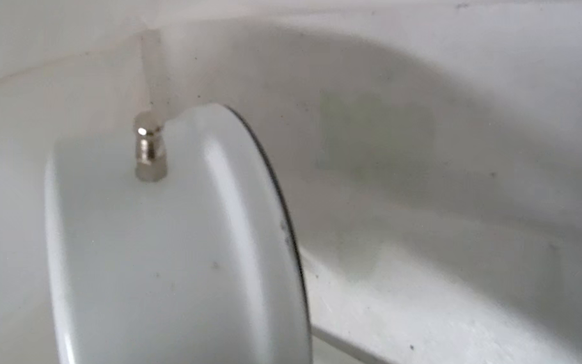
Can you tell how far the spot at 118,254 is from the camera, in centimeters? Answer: Close to 8 centimeters.
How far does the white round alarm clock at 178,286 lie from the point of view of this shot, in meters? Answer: Maybe 0.08 meters.
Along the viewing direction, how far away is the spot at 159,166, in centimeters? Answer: It's about 8 centimeters away.
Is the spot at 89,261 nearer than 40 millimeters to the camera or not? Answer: no
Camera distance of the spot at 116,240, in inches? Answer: 3 inches, roughly.
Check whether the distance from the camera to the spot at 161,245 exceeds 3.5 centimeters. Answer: yes
